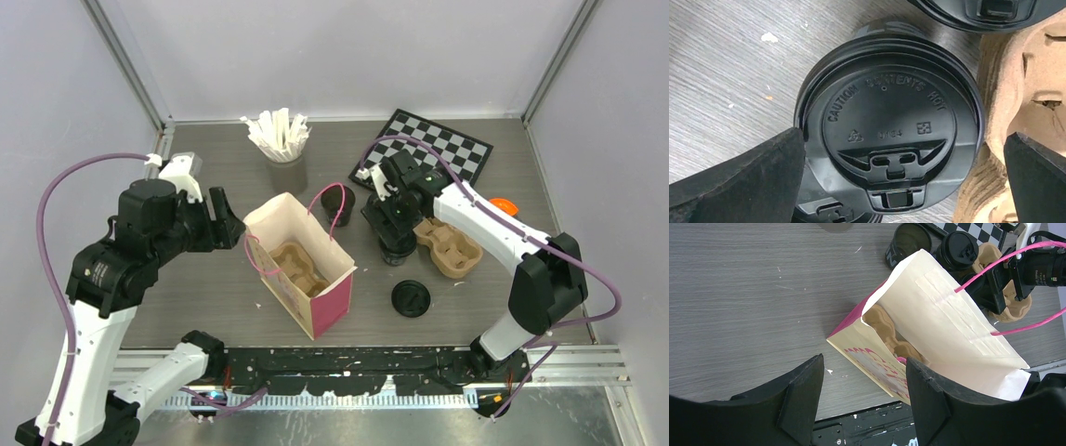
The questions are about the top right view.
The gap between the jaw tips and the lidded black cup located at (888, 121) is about 1 centimetre.
